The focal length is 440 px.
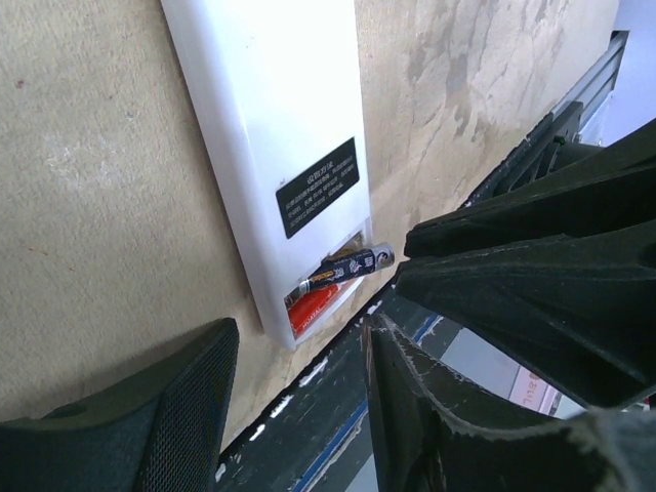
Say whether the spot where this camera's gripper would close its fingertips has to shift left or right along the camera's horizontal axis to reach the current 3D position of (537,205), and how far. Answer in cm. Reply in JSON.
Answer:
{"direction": "right", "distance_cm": 7.7}

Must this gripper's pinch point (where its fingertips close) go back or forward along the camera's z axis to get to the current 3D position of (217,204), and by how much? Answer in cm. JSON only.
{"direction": "back", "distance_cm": 1.8}

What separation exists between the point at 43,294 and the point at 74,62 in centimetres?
5.1

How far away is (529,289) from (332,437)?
0.14 metres

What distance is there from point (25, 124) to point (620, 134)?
70.8 cm

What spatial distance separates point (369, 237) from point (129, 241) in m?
0.09

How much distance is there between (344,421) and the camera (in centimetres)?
24.1

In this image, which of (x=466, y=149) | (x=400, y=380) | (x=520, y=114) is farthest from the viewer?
(x=520, y=114)

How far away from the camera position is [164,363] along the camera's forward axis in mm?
100

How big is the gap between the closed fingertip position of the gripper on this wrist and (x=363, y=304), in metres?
0.08

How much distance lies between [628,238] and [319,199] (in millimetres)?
85

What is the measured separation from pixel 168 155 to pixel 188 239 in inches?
0.98

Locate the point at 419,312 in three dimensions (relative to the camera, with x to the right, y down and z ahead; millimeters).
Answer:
(58, 42, 279)

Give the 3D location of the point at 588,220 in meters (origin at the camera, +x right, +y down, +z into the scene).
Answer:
(0.085, -0.008, 0.142)

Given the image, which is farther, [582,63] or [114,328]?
[582,63]

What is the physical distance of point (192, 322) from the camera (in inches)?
5.36

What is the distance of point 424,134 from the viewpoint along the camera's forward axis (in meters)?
0.22

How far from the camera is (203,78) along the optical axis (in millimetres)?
100

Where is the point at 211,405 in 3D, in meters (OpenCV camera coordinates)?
(-0.029, 0.039, 0.107)

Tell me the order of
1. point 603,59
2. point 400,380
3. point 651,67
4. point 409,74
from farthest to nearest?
point 651,67, point 603,59, point 409,74, point 400,380

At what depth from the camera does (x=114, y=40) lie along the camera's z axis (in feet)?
0.31

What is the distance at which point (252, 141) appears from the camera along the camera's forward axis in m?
0.11

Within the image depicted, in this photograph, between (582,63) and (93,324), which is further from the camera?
(582,63)

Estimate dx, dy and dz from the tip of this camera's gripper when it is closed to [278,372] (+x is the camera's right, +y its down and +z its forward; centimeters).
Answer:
(-1.3, 2.7, 3.4)

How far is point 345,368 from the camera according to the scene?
0.22m

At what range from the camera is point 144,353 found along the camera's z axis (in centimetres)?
12.5

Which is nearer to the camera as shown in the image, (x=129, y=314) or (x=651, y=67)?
(x=129, y=314)
